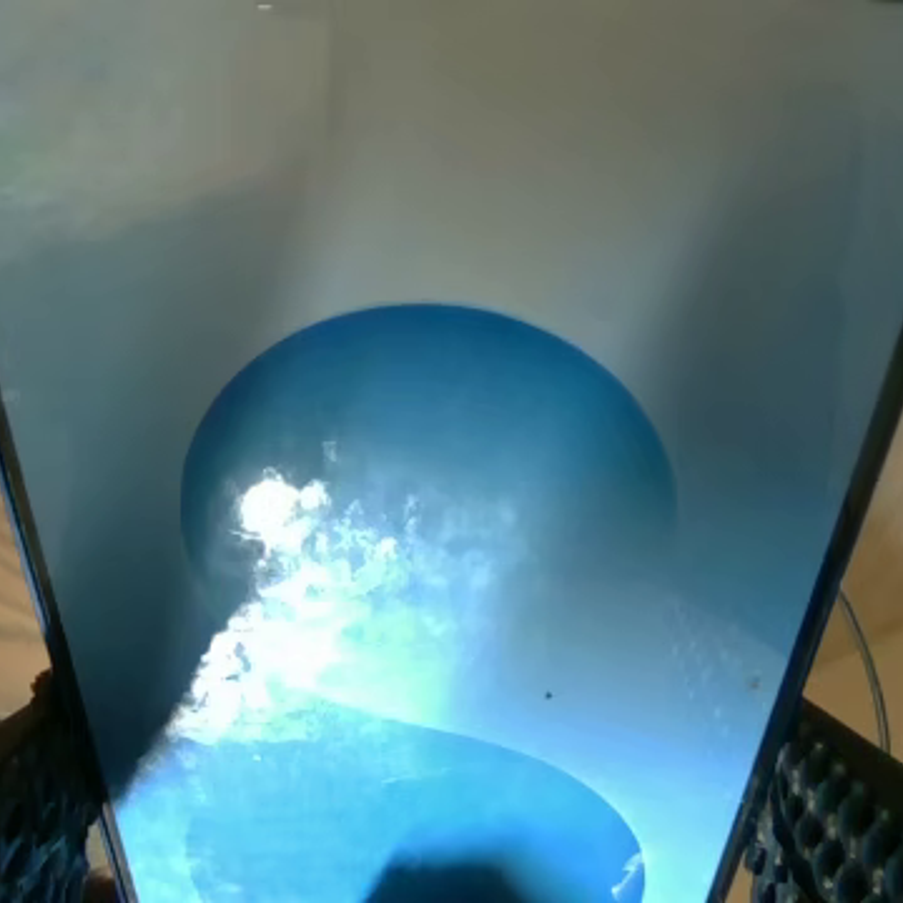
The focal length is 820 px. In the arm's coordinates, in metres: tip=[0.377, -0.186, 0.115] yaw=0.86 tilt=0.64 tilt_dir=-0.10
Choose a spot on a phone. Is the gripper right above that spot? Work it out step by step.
Phone: pixel (447, 279)
Spot straight below the gripper: (419, 740)
Error right in the picture ≈ 0.010 m
Error up in the picture ≈ 0.052 m
Picture right, in the arm's axes = (cos(yaw), sin(yaw)) = (cos(0.86), sin(0.86)) = (0.652, 0.758)
Picture up, in the arm's axes = (-sin(yaw), cos(yaw)) = (-0.758, 0.652)
Move = error right × picture right + error up × picture up = 0.010 × (0.652, 0.758) + 0.052 × (-0.758, 0.652) = (-0.033, 0.041) m
New position = tip + move = (0.377, -0.186) + (-0.033, 0.041) = (0.344, -0.145) m
Length of the move = √((-0.033)² + 0.041²) = 0.053 m
Lined up (within 0.02 m)? 0.053 ≥ 0.02, so no
